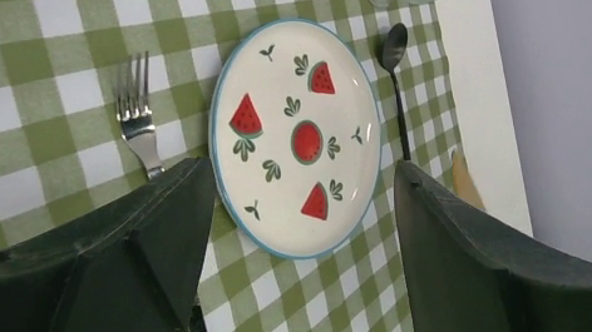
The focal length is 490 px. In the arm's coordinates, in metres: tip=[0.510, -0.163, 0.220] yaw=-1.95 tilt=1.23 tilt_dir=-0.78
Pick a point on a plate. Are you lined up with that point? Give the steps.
Plate: at (294, 117)
Going straight down, the gripper lands at: (55, 177)
Offset right in the image ≈ 0.189 m
Offset up in the image ≈ 0.058 m
Image right, in the arm's axes = (cos(yaw), sin(yaw)) = (cos(-1.95), sin(-1.95)) = (-0.370, -0.929)
Image up, in the arm's axes = (-sin(yaw), cos(yaw)) = (0.929, -0.370)
Move = offset right × image right + offset up × image up = 0.189 × (-0.370, -0.929) + 0.058 × (0.929, -0.370) = (-0.016, -0.197) m
New position = tip + move = (0.510, -0.163) + (-0.016, -0.197) = (0.494, -0.360) m
Length of the move = √((-0.016)² + (-0.197)²) = 0.198 m
Lined up (within 0.02 m)? 0.198 ≥ 0.02, so no
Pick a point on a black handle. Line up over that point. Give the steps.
Black handle: at (400, 108)
Going straight down, the gripper lands at: (55, 177)
Offset right in the image ≈ 0.362 m
Offset up in the image ≈ 0.089 m
Image right, in the arm's axes = (cos(yaw), sin(yaw)) = (cos(-1.95), sin(-1.95)) = (-0.370, -0.929)
Image up, in the arm's axes = (-sin(yaw), cos(yaw)) = (0.929, -0.370)
Move = offset right × image right + offset up × image up = 0.362 × (-0.370, -0.929) + 0.089 × (0.929, -0.370) = (-0.051, -0.369) m
New position = tip + move = (0.510, -0.163) + (-0.051, -0.369) = (0.459, -0.532) m
Length of the move = √((-0.051)² + (-0.369)²) = 0.373 m
Already lined up (within 0.02 m)? 0.373 ≥ 0.02, so no
